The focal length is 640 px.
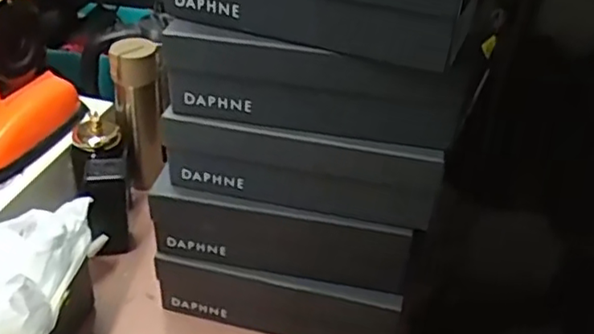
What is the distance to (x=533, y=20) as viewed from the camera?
38.74 inches

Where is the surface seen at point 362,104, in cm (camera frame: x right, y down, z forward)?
(6.3, -6.1, 61.6)

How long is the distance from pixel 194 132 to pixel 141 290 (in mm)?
279

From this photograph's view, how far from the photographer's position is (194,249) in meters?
0.752

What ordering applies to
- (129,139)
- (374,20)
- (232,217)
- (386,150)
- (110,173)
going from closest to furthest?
(374,20), (386,150), (232,217), (110,173), (129,139)

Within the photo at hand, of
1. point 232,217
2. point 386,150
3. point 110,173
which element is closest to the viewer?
point 386,150

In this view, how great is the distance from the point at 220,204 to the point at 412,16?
29.6cm

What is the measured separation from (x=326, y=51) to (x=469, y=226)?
1.888ft

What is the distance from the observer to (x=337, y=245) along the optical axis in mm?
705

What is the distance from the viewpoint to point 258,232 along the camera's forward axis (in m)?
0.712

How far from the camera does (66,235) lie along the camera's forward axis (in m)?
0.706

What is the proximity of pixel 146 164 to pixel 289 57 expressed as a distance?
447 millimetres

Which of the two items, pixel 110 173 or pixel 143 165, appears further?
pixel 143 165

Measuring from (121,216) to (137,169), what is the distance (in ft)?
0.488

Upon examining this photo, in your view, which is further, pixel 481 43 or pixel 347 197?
pixel 481 43

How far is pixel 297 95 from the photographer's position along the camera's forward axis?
62.4cm

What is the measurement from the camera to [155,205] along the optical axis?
28.45 inches

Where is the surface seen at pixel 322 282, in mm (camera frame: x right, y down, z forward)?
(29, 131, 735)

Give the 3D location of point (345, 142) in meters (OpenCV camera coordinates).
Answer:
(0.048, -0.025, 0.640)

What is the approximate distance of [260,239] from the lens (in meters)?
0.719

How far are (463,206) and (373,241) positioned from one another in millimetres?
407

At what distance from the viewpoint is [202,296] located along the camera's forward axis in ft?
2.589

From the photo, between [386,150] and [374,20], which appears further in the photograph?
[386,150]
